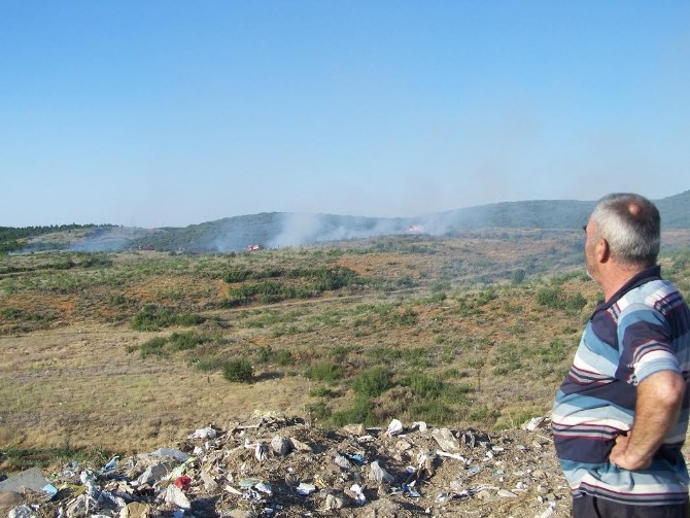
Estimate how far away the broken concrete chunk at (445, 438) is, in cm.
629.7
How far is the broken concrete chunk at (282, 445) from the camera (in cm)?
574.2
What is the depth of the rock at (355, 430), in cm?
698.6
